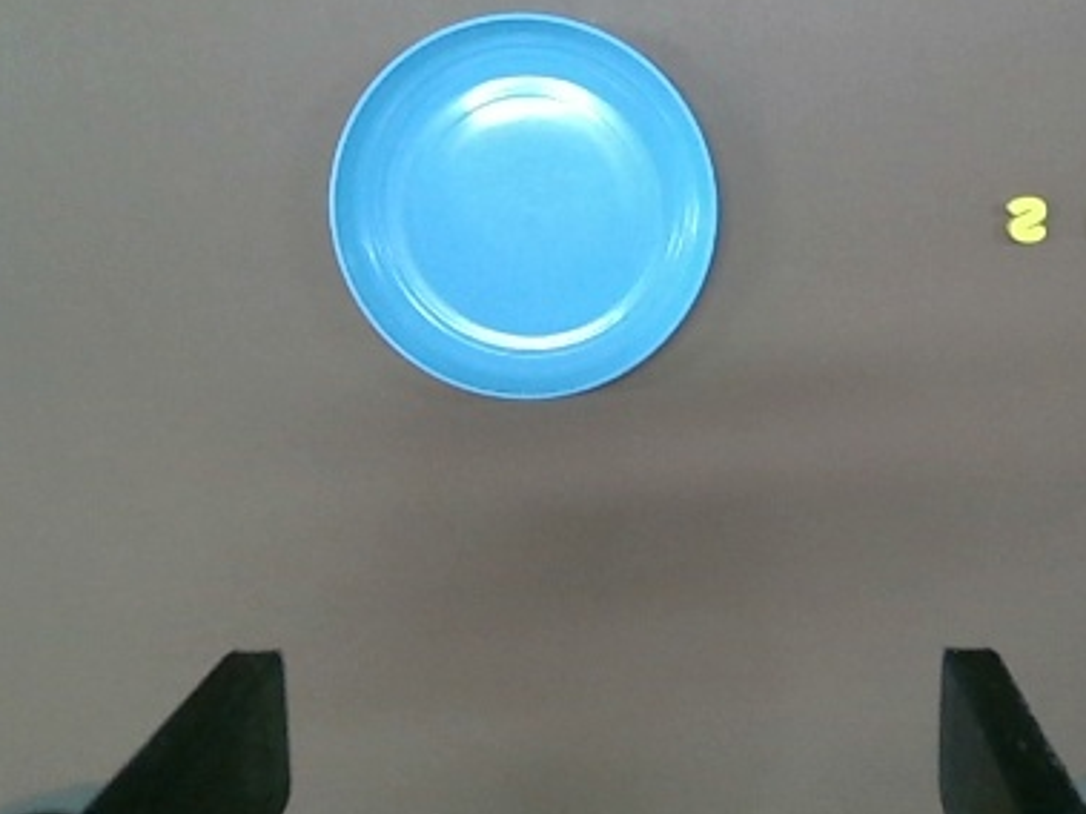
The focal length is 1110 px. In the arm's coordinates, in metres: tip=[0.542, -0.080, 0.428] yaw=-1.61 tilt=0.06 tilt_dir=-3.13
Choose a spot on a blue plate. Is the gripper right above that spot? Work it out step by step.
Blue plate: at (522, 184)
Where the gripper would land: (666, 254)
Offset right in the image ≈ -0.075 m
Offset up in the image ≈ 0.037 m
Image right, in the arm's axes = (cos(yaw), sin(yaw)) = (cos(-1.61), sin(-1.61)) = (-0.039, -0.999)
Image up, in the arm's axes = (-sin(yaw), cos(yaw)) = (0.999, -0.039)
Move = offset right · image right + offset up · image up = -0.075 · (-0.039, -0.999) + 0.037 · (0.999, -0.039) = (0.040, 0.073) m
Goal = tip + move = (0.542, -0.080) + (0.040, 0.073) = (0.582, -0.007) m
Distance to move = √(0.040² + 0.073²) = 0.083 m
Lined up (within 0.02 m)? 0.083 ≥ 0.02, so no
